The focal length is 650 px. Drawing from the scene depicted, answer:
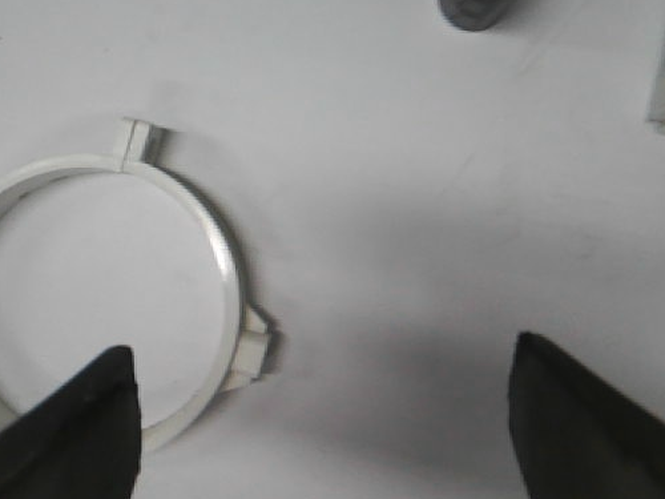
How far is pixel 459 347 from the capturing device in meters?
0.265

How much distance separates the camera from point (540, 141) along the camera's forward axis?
26.2 cm

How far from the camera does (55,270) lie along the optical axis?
26.0 cm

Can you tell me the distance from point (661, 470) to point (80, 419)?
0.234 feet

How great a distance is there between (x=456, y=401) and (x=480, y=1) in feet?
0.497

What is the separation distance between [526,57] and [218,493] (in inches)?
8.31

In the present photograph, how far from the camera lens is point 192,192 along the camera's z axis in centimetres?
24.6

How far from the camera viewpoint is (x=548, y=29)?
0.259 meters

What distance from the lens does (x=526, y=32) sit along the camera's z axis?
259 mm

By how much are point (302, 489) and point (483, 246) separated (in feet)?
0.392

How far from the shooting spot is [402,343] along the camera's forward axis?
264 mm

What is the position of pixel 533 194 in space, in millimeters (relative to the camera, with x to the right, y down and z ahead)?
(81, -22, 263)

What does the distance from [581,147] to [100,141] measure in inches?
7.57

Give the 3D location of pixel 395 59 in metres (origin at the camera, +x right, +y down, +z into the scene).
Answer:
(0.025, -0.076, 0.260)

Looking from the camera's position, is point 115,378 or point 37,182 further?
point 37,182

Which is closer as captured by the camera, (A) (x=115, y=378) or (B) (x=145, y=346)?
(A) (x=115, y=378)

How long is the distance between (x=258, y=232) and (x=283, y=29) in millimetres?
82

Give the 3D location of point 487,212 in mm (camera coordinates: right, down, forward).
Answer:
(62, -15, 263)

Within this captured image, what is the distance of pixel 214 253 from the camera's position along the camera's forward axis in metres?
0.262

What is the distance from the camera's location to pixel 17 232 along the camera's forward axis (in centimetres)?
26.0
